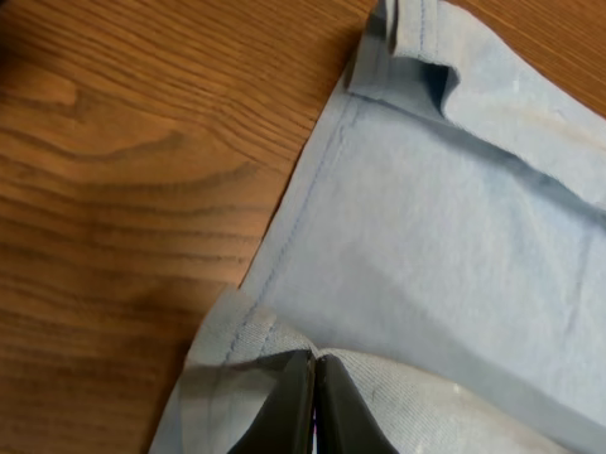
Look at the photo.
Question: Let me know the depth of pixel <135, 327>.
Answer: About 5.8 in

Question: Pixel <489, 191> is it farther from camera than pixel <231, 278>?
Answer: Yes

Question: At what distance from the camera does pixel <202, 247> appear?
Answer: About 6.2 in

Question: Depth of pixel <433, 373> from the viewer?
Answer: About 7.0 in

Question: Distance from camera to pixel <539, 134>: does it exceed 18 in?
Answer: No

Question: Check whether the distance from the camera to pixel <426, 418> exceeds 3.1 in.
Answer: Yes

